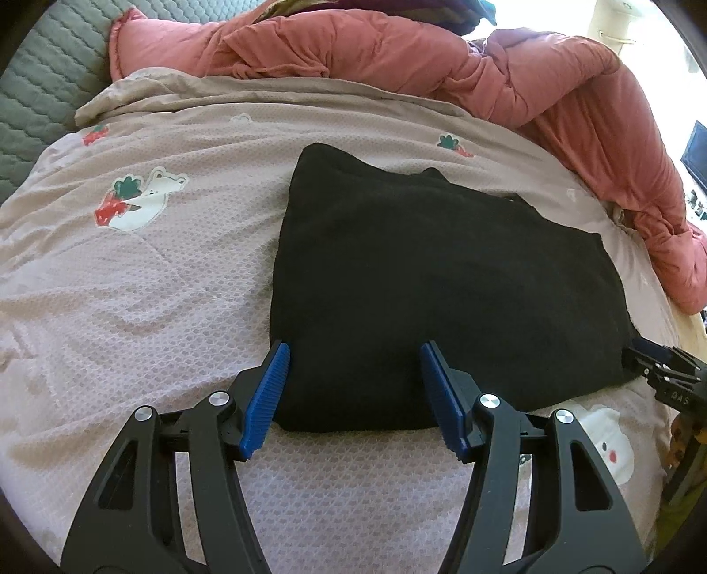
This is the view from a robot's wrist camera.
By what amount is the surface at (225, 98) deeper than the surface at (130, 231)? 6.6 in
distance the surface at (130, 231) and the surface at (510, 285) 11.4 in
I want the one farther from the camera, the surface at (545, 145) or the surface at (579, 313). the surface at (545, 145)
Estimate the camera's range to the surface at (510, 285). 6.4 in
